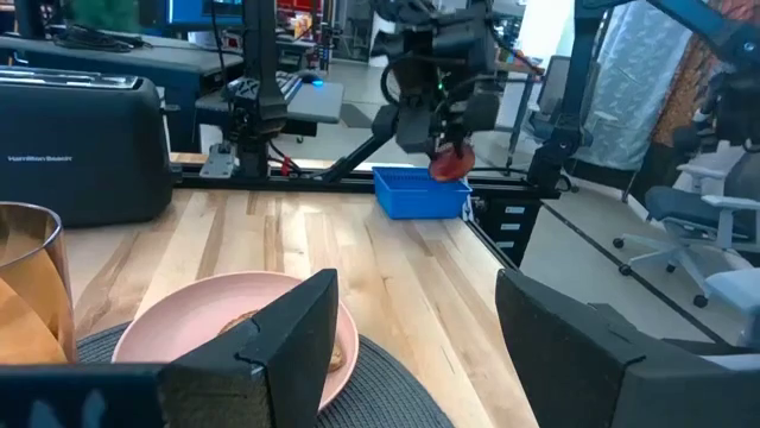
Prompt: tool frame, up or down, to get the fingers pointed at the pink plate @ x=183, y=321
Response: down

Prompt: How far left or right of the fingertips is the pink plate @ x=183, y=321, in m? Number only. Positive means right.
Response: -0.203

